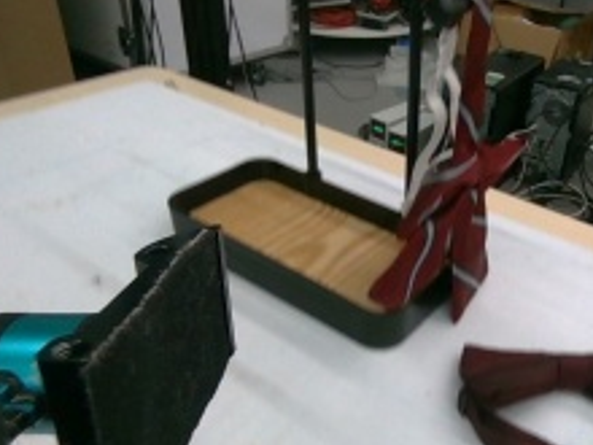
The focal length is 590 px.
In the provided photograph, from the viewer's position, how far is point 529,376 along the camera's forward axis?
28.3cm

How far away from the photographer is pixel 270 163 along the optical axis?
48.0 centimetres

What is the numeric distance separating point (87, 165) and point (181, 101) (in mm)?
158

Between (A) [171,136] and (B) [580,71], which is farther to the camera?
(B) [580,71]

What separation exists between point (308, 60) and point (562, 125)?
1.44 m

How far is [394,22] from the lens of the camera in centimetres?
281.6

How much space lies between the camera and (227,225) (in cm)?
43.8

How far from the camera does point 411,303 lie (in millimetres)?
323

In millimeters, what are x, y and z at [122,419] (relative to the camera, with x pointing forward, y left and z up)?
(71, 19, -22)

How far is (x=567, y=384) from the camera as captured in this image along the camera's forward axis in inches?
11.40

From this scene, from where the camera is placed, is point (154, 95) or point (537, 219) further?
point (154, 95)

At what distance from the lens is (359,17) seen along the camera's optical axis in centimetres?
284.7

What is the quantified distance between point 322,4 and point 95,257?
269.6 cm

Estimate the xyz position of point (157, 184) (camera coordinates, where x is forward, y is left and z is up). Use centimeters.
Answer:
(50.9, 11.0, 3.1)

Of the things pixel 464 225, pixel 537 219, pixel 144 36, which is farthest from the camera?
pixel 144 36

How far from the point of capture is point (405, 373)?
31.9cm

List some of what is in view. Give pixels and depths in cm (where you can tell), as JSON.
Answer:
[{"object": "wooden-bottomed tray", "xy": [281, 235], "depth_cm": 42.2}, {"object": "striped maroon tie", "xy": [451, 217]}]
